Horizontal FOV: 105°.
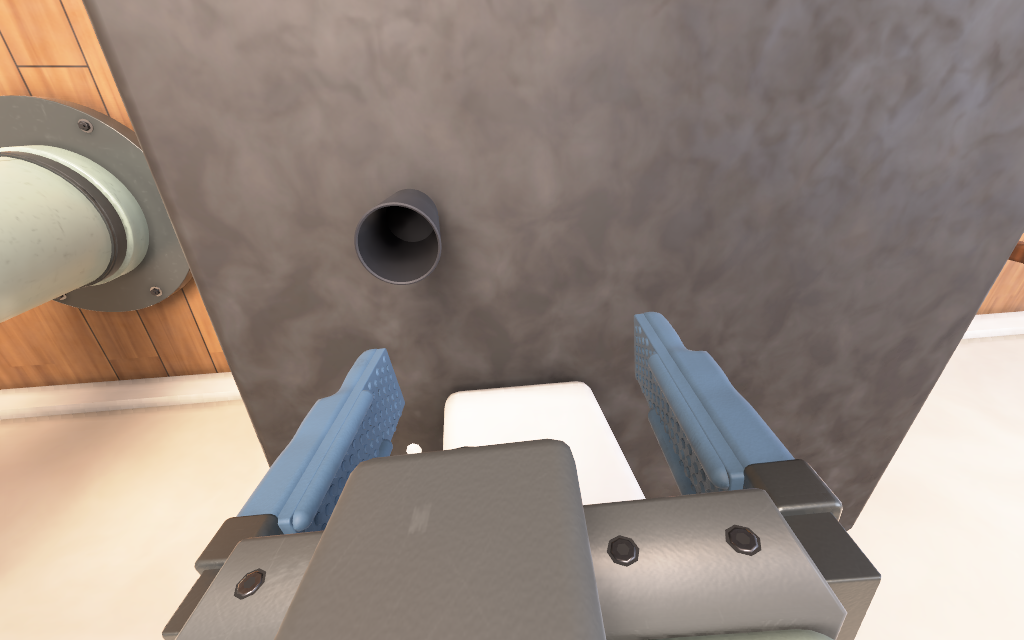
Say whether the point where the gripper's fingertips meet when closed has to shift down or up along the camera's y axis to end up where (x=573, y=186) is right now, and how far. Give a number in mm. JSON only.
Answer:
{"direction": "up", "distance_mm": 126}

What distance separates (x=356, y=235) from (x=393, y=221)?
78 millimetres

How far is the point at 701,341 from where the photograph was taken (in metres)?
0.413

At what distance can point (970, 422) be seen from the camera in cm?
98.7

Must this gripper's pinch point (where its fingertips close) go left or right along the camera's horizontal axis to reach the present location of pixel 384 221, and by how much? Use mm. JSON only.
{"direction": "left", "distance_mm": 98}

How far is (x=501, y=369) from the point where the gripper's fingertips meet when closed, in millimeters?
242

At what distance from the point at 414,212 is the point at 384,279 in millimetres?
82

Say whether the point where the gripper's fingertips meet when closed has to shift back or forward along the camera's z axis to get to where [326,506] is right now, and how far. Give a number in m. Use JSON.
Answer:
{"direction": "back", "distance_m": 0.055}

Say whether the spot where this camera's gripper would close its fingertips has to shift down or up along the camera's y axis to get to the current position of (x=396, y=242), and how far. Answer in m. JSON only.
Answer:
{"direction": "up", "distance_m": 0.076}

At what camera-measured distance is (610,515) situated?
0.066m

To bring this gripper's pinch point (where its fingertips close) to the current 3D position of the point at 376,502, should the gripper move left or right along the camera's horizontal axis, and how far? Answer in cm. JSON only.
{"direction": "left", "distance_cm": 1.7}

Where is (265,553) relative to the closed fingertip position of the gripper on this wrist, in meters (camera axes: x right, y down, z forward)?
(-0.044, 0.025, -0.087)

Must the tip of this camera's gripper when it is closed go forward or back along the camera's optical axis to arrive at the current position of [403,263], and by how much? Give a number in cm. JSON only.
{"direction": "forward", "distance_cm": 12.3}

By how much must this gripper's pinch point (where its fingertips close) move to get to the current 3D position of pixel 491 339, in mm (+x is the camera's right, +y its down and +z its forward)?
(-20, 2, 223)

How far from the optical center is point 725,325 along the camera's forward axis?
40.8 centimetres

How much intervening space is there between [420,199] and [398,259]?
4.5cm

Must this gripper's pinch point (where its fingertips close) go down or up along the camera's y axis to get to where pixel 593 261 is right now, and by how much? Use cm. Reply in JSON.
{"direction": "up", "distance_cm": 6.9}

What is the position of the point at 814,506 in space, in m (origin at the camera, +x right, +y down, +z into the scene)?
(0.054, 0.033, 0.071)

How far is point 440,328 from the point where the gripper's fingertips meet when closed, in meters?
0.221

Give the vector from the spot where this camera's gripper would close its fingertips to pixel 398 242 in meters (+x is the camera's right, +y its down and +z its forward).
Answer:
(-0.089, -0.077, 0.152)
